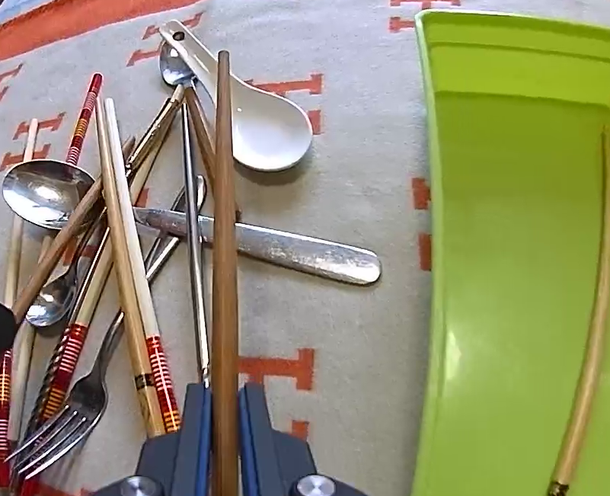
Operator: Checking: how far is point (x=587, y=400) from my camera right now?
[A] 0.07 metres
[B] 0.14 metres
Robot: B
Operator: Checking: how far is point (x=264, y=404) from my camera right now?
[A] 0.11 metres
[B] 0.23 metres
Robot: A
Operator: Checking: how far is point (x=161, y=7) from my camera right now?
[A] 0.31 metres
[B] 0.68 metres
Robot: A
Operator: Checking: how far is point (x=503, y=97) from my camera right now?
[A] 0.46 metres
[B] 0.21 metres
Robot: B
